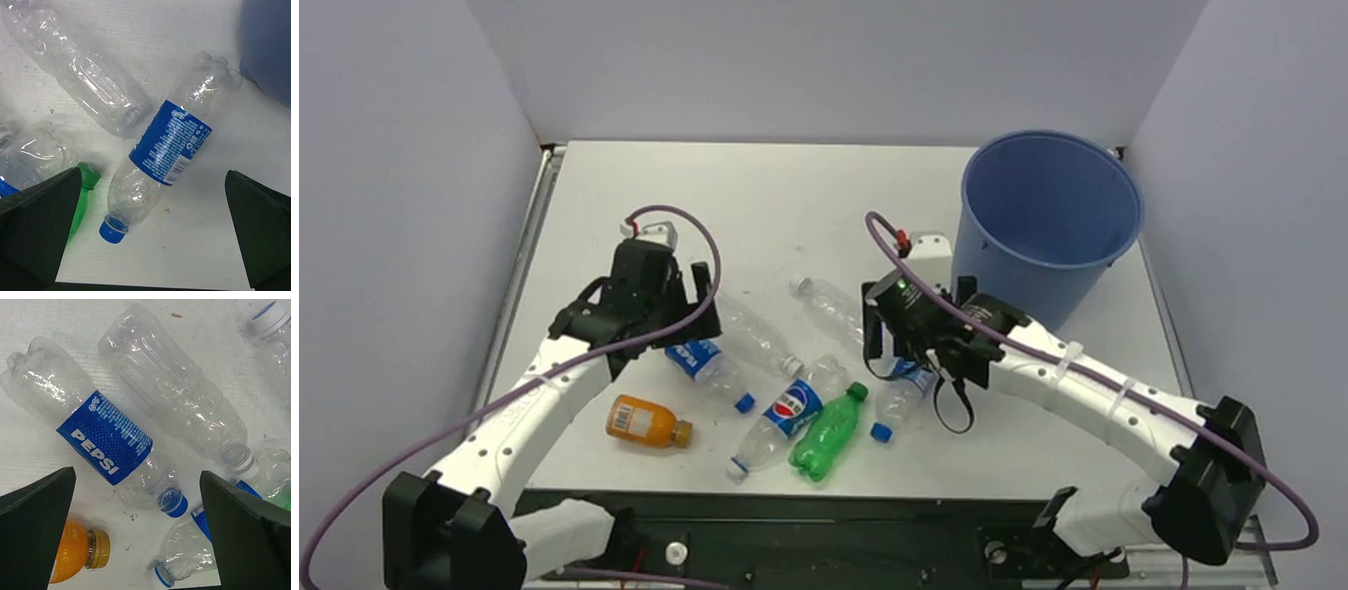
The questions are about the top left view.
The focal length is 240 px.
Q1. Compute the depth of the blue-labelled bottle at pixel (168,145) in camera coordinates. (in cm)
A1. 24.0 cm from the camera.

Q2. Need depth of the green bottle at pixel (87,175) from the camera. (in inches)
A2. It's roughly 10.2 in from the lens.

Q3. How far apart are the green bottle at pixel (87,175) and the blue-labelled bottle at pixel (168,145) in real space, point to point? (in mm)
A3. 95 mm or so.

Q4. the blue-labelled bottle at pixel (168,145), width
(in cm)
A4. 5.6 cm or so.

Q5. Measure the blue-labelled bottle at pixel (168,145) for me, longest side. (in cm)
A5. Approximately 25.3 cm.

